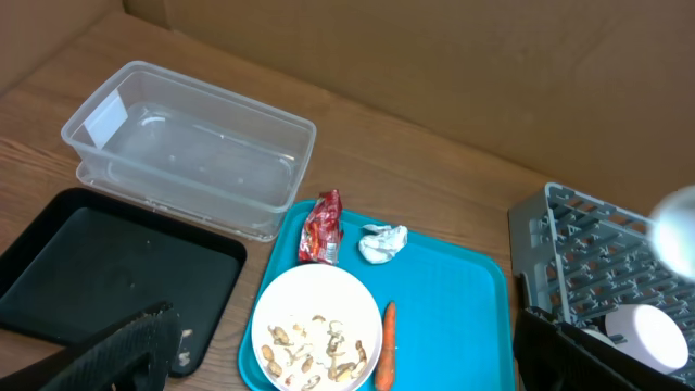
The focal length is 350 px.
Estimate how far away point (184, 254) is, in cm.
51.0
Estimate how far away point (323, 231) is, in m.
0.57
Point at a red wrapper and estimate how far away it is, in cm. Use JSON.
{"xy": [321, 234], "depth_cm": 56.9}
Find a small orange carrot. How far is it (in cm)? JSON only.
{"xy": [387, 362], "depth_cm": 48.9}
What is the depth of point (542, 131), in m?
0.76
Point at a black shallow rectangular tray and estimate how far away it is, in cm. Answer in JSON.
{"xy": [104, 259], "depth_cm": 47.7}
